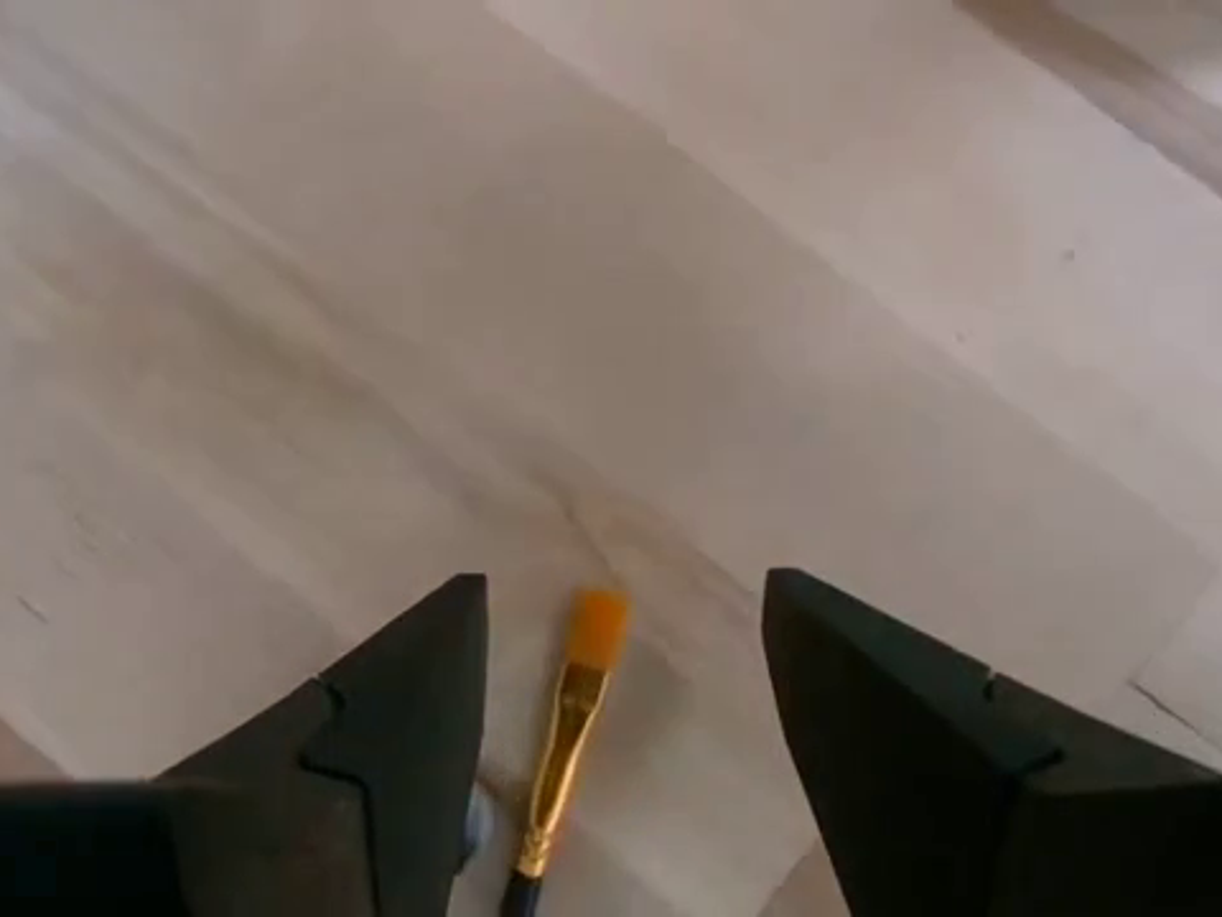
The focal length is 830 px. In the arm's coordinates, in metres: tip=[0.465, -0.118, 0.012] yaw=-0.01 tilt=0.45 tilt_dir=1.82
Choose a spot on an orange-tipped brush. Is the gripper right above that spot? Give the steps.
Orange-tipped brush: at (566, 734)
Going straight down, the gripper lands at: (644, 588)
Offset right in the picture ≈ -0.012 m
Offset up in the picture ≈ -0.022 m
Picture right, in the arm's axes = (cos(yaw), sin(yaw)) = (cos(-0.01), sin(-0.01)) = (1.000, -0.010)
Picture up, in the arm's axes = (-sin(yaw), cos(yaw)) = (0.010, 1.000)
Move = offset right · picture right + offset up · picture up = -0.012 · (1.000, -0.010) + (-0.022) · (0.010, 1.000) = (-0.012, -0.022) m
Goal = tip + move = (0.465, -0.118) + (-0.012, -0.022) = (0.453, -0.140) m
Distance to move = √((-0.012)² + (-0.022)²) = 0.025 m
Lined up (within 0.02 m)? 0.025 ≥ 0.02, so no
